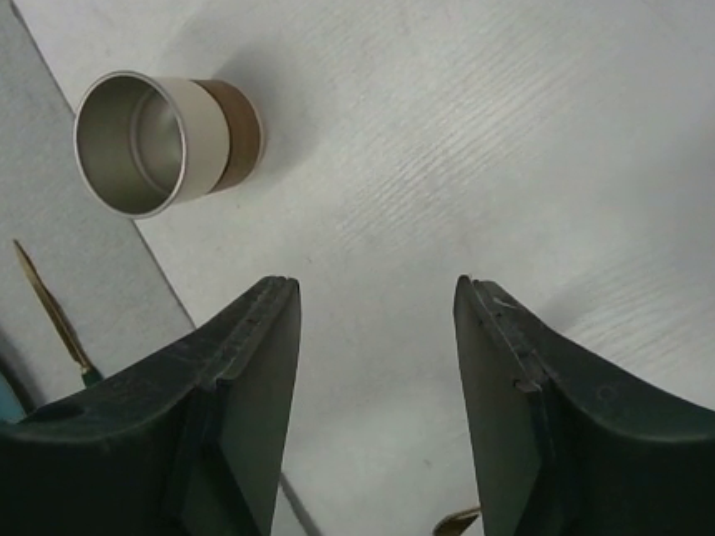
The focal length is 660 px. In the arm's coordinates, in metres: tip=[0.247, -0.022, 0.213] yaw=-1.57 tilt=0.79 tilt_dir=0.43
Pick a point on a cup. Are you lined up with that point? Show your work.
Cup: at (162, 142)
Where the gripper would land if it went straight down: (528, 163)
Offset right in the image ≈ -0.220 m
Offset up in the image ≈ 0.004 m
Image right, in the arm's axes = (cos(yaw), sin(yaw)) = (cos(-1.57), sin(-1.57)) = (0.001, -1.000)
Image up, in the arm's axes = (-sin(yaw), cos(yaw)) = (1.000, 0.001)
Move = offset right * image right + offset up * image up = -0.220 * (0.001, -1.000) + 0.004 * (1.000, 0.001) = (0.004, 0.220) m
New position = tip + move = (0.247, -0.022) + (0.004, 0.220) = (0.251, 0.198) m
Length of the move = sqrt(0.004^2 + 0.220^2) = 0.220 m
Lined up (within 0.02 m)? 0.220 >= 0.02, so no
